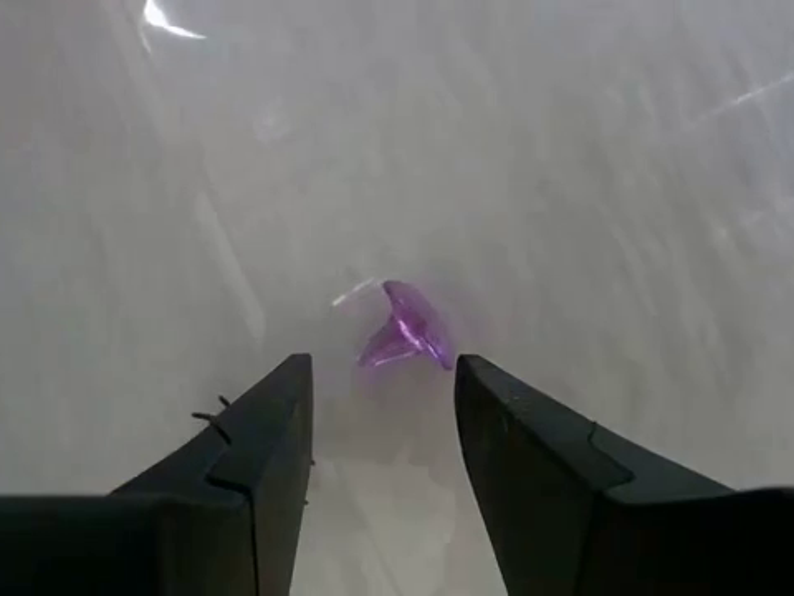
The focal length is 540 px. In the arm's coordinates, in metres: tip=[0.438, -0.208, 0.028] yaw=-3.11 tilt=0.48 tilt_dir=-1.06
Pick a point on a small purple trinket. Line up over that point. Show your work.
Small purple trinket: at (412, 333)
Going straight down, the gripper lands at: (411, 379)
Error right in the picture ≈ 0.000 m
Error up in the picture ≈ 0.011 m
Picture right, in the arm's axes = (cos(yaw), sin(yaw)) = (cos(-3.11), sin(-3.11)) = (-1.000, -0.032)
Picture up, in the arm's axes = (-sin(yaw), cos(yaw)) = (0.032, -1.000)
Move = error right × picture right + error up × picture up = 0.000 × (-1.000, -0.032) + 0.011 × (0.032, -1.000) = (0.000, -0.011) m
New position = tip + move = (0.438, -0.208) + (0.000, -0.011) = (0.438, -0.219) m
Distance to move = √(0.000² + (-0.011)²) = 0.011 m
Lined up before the move (within 0.02 m)? 0.011 < 0.02, so yes
